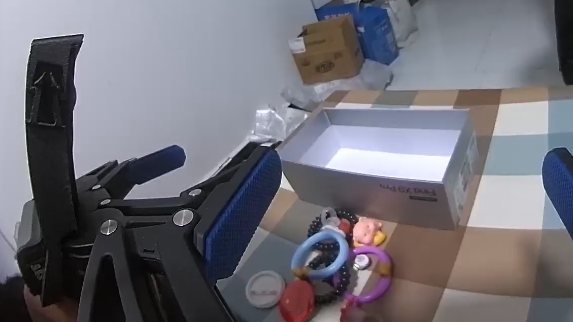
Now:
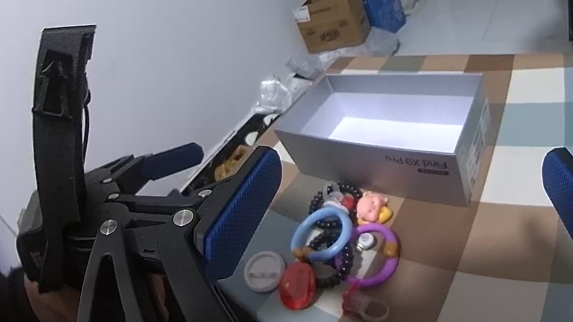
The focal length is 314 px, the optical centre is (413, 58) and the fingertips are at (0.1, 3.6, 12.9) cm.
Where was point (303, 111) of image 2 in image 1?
[301, 142]
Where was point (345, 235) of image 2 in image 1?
[342, 256]
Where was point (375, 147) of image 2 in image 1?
[370, 176]
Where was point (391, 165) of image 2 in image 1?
[384, 192]
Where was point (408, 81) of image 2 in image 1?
[401, 115]
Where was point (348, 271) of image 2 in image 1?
[345, 288]
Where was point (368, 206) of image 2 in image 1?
[363, 230]
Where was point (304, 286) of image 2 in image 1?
[304, 303]
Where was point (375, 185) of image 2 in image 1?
[370, 211]
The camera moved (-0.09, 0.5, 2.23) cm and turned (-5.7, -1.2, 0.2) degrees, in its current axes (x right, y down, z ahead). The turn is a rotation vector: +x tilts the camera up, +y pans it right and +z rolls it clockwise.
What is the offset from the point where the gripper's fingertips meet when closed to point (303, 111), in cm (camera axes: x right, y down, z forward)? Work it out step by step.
Same point in image 1: (301, 142)
Lens distortion: small
With the camera's turn undone = (301, 142) rotated by (5.7, 1.2, -0.2) degrees = (311, 109)
Disparity in x = 311 - 303 = 8 px, too small to triangulate
Estimated depth ≈ 30.1 cm
Right of the camera ≈ -11.2 cm
Down from the camera ≈ 5.4 cm
Offset = (right, down, depth) - fingertips = (-11.2, 5.4, 30.1) - (0.1, 3.6, 12.9) = (-11.3, 1.8, 17.2) cm
Is that point where the fingertips would close? no
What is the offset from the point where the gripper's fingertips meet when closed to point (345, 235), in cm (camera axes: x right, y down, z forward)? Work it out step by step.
Same point in image 1: (342, 256)
Lens distortion: too large to triangulate
Estimated depth ≈ 18.7 cm
Right of the camera ≈ -4.7 cm
Down from the camera ≈ 12.2 cm
Offset = (right, down, depth) - fingertips = (-4.7, 12.2, 18.7) - (0.1, 3.6, 12.9) = (-4.8, 8.6, 5.8) cm
Is that point where the fingertips would close? no
